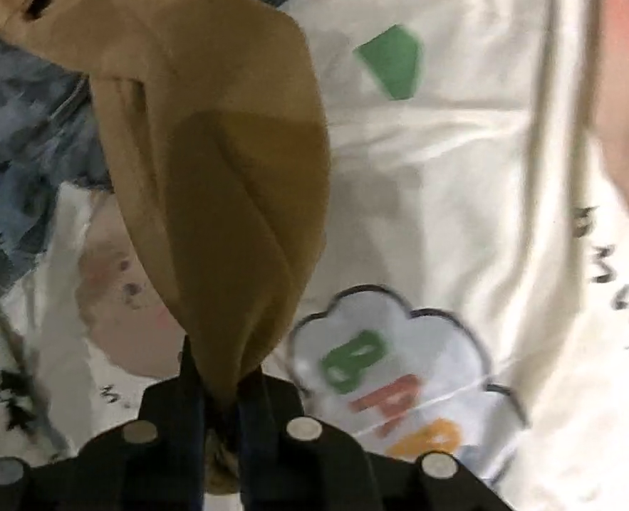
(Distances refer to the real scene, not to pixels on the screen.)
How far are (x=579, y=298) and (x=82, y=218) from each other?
0.448 meters

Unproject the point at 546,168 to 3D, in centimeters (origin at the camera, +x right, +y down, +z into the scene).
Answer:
(12.4, -4.2, 20.5)

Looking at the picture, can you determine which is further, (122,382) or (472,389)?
(122,382)

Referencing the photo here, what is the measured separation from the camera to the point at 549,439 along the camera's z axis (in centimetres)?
19.6

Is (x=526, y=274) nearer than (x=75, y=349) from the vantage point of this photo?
Yes

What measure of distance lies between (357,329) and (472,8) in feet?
0.676

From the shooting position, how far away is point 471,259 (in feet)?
0.750

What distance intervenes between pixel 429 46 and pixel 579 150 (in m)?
0.109

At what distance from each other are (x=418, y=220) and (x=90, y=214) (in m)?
0.334

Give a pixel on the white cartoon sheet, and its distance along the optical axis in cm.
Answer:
[498,32], 21.7 cm

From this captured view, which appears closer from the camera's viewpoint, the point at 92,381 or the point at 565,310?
the point at 565,310

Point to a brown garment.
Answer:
(200, 90)

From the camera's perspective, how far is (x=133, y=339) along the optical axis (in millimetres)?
365

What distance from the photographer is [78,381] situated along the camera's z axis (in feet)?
1.333

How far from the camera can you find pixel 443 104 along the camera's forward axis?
23.8 cm

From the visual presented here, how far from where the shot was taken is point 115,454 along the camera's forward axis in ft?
0.216

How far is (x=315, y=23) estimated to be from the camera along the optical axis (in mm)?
283

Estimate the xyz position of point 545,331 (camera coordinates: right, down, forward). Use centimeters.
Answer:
(12.1, 3.9, 20.4)

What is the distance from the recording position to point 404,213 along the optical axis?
251 millimetres
